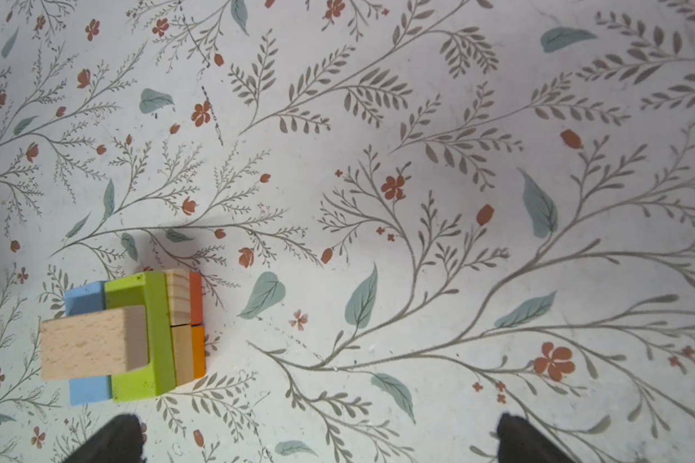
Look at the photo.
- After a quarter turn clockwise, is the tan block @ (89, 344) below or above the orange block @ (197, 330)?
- above
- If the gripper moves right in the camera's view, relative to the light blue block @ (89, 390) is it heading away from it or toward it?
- away from it
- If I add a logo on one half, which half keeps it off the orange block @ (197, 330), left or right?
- right
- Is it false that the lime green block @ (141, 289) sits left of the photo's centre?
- no
